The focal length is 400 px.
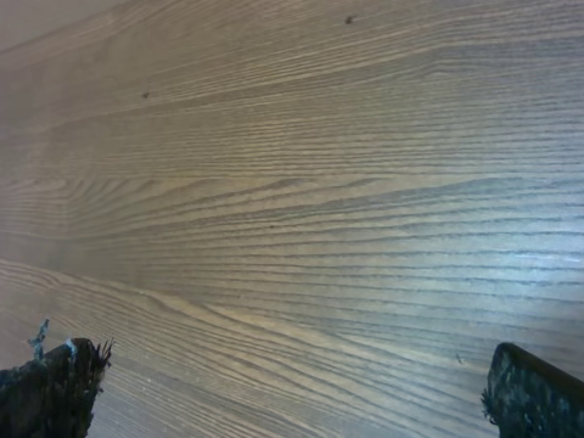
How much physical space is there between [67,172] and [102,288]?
0.195 metres

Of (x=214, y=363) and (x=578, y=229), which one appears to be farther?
(x=214, y=363)

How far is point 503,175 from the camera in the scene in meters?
0.255

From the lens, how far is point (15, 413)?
0.217 ft

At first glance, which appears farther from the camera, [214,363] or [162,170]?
[162,170]

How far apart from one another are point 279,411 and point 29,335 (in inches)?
15.57

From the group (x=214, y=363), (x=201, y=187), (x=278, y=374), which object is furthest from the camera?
(x=201, y=187)

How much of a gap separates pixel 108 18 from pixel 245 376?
534 mm

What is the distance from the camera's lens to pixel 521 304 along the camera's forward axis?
0.236 m

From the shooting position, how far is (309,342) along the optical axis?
30.6 centimetres

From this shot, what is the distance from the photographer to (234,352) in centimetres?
34.2

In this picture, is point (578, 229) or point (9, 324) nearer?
point (578, 229)

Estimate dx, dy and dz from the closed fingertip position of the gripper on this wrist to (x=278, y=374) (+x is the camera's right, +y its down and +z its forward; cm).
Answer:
(-1.3, 9.0, 22.1)

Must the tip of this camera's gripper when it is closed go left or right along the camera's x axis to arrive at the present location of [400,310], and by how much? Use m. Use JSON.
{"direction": "right", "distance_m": 0.074}

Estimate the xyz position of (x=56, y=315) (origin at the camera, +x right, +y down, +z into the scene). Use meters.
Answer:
(-0.294, 0.121, 0.497)

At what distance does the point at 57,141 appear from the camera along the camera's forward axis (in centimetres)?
57.9

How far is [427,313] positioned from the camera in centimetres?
26.4

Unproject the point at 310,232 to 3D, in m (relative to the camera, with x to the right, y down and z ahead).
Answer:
(0.016, 0.011, 0.323)

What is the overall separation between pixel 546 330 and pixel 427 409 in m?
0.089

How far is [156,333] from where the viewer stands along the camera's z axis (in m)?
0.396

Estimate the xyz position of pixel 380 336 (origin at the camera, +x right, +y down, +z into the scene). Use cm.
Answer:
(6.3, 8.3, 27.8)

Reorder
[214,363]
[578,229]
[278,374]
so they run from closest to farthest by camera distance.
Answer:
[578,229]
[278,374]
[214,363]

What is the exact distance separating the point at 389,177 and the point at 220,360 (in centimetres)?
21.4

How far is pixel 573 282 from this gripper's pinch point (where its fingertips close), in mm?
207

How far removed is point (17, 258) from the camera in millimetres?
577

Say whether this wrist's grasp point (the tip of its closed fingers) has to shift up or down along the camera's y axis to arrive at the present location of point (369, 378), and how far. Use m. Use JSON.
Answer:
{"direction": "down", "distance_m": 0.078}

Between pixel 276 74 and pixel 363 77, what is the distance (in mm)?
92
